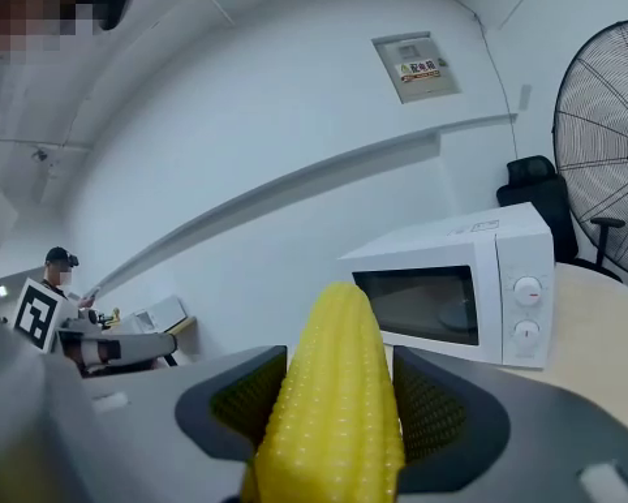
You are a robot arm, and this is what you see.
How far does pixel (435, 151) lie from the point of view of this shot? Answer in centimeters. 111.6
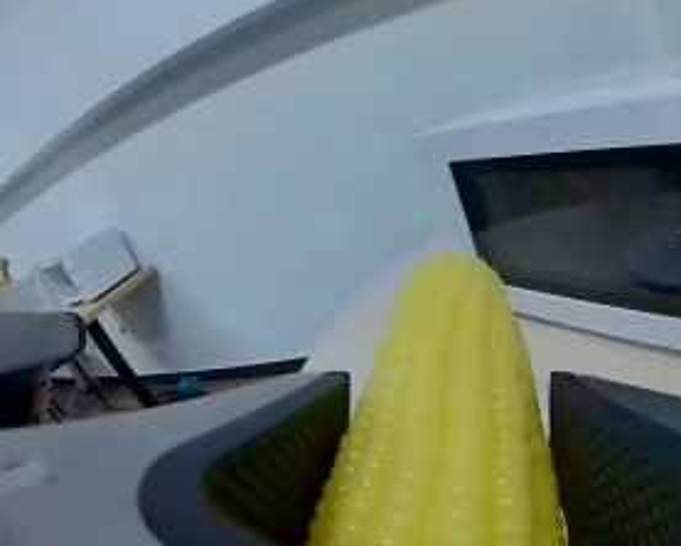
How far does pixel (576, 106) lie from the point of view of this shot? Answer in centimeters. 22.9
